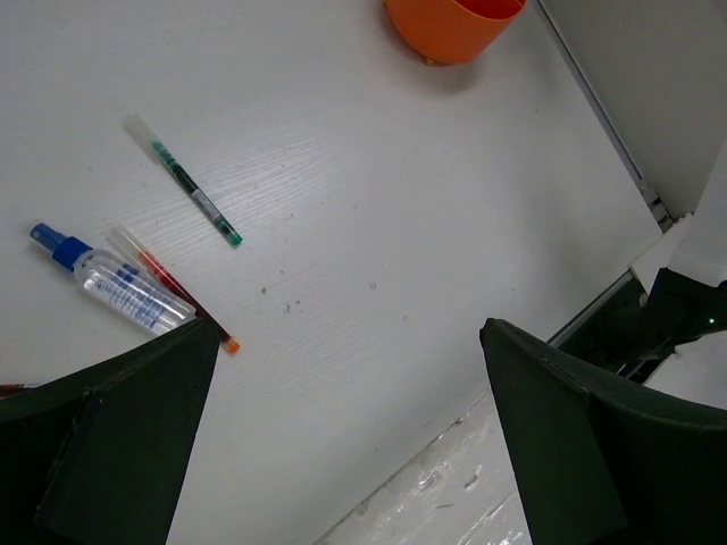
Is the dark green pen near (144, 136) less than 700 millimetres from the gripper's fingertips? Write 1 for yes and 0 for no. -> 1
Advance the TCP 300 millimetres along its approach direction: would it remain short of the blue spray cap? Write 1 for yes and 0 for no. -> 0
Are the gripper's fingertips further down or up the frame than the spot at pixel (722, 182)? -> down
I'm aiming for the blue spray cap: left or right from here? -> left
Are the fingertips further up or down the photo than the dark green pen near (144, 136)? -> down
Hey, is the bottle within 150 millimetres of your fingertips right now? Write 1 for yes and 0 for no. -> 0
